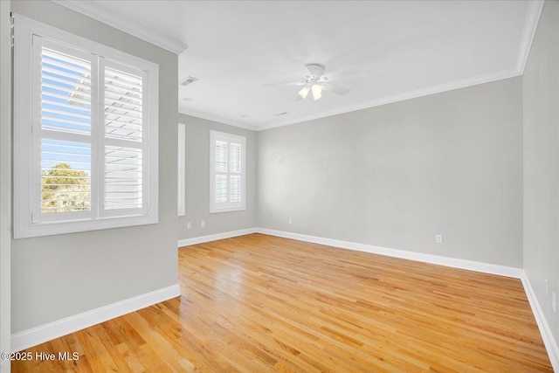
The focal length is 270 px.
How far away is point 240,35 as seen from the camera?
2656 millimetres

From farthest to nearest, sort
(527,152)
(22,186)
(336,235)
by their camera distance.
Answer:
(336,235)
(527,152)
(22,186)

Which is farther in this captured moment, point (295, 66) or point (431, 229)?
point (431, 229)

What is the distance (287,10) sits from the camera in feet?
7.49

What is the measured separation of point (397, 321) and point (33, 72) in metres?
3.58

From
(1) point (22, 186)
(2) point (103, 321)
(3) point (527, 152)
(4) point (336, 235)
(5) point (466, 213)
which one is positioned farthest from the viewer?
(4) point (336, 235)

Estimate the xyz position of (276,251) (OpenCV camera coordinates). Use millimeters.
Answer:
(-56, 1190, 4883)

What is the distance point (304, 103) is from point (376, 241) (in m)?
2.80

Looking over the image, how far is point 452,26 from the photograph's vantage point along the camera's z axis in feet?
8.19

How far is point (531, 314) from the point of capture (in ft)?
8.09

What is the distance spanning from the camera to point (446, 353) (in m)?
1.91

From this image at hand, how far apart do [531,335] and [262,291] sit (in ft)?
7.85

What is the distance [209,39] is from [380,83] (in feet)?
8.13

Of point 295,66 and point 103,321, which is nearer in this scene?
point 103,321

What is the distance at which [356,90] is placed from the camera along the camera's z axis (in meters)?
4.16

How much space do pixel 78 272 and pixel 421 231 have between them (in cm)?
440

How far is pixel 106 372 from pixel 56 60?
7.69 ft

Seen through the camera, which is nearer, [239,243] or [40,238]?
[40,238]

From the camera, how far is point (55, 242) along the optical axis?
210 cm

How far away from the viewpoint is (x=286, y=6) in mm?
2229

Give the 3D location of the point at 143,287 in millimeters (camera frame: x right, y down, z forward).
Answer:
(-1346, 1004, 2627)

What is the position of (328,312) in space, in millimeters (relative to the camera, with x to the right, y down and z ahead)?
(470, 1199, 2527)

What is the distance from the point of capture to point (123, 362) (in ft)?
5.96
